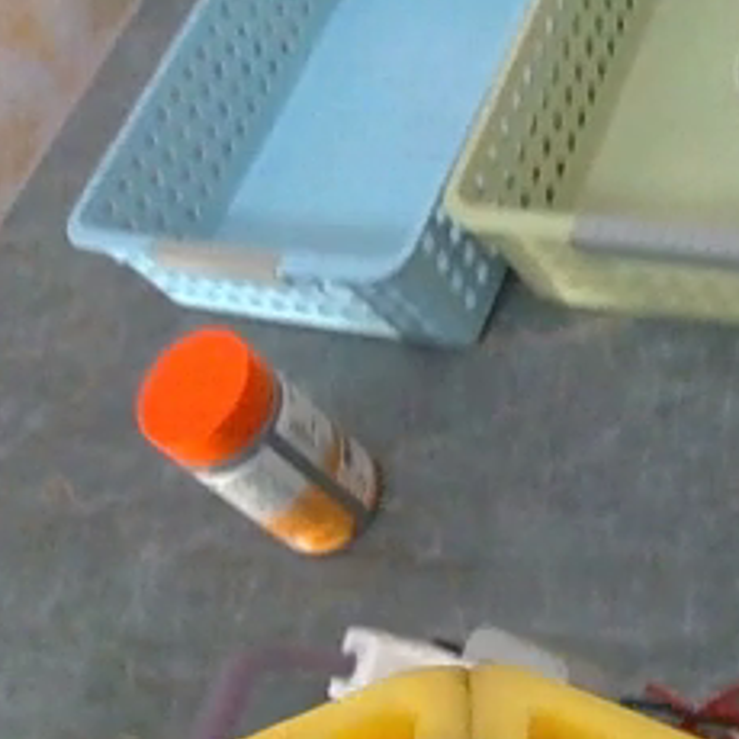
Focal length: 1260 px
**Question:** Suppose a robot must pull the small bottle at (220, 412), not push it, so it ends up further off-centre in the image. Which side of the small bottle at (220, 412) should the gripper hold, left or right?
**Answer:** left

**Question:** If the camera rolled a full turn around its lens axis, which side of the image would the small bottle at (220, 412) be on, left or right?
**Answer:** left

